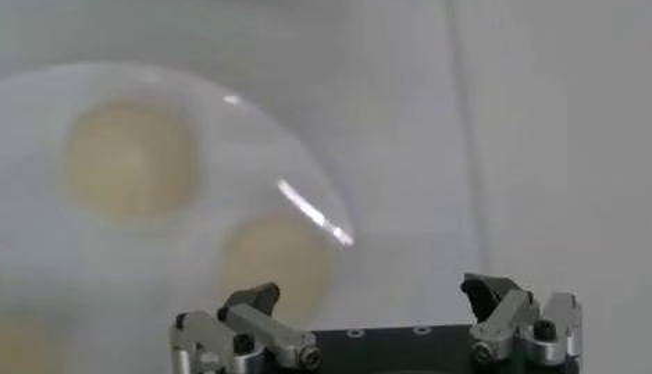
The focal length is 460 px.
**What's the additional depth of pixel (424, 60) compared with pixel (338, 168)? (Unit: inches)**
about 3.7 inches

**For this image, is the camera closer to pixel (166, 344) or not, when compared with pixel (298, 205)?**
yes

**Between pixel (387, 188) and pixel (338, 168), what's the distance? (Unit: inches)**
about 2.2 inches

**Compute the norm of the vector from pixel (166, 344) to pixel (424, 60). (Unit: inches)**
about 15.3 inches

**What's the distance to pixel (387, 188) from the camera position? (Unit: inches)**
about 17.5 inches

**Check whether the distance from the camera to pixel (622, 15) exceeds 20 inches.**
no

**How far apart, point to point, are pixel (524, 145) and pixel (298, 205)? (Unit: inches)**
about 9.0 inches

